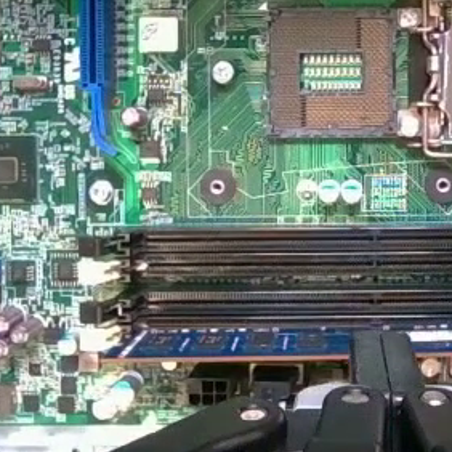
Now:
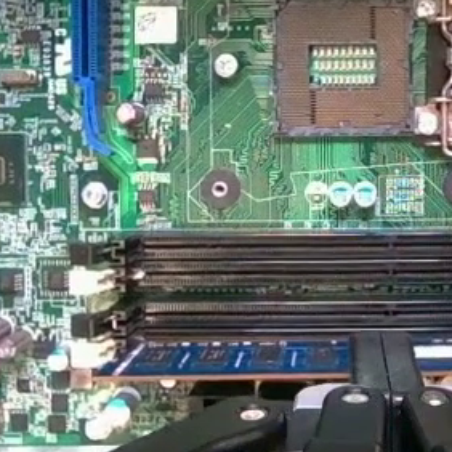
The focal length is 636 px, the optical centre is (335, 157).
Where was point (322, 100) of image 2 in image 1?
[312, 104]
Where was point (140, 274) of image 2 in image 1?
[143, 266]
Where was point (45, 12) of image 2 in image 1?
[55, 22]
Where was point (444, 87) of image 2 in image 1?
[425, 92]
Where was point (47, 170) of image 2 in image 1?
[57, 169]
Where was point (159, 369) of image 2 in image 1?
[161, 352]
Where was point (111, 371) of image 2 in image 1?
[116, 354]
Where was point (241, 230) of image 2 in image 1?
[237, 224]
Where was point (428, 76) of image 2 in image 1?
[410, 82]
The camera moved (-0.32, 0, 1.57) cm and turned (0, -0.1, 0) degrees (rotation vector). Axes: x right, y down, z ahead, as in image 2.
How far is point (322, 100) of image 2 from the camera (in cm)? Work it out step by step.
Match in image 1: (312, 104)
Lens distortion: small
Without the rotation = (312, 104) rotated by (0, 0.1, 0) degrees = (313, 104)
Parallax in x = 313 - 322 = -9 px, too small to triangulate
Depth by eye ~ 19.5 cm
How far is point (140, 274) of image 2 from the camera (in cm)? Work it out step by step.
Match in image 1: (143, 266)
Lens distortion: small
Without the rotation = (143, 266) rotated by (0, 0.1, 0) degrees = (144, 266)
Parallax in y = 266 - 274 = -8 px, too small to triangulate
Depth by eye ~ 19.2 cm
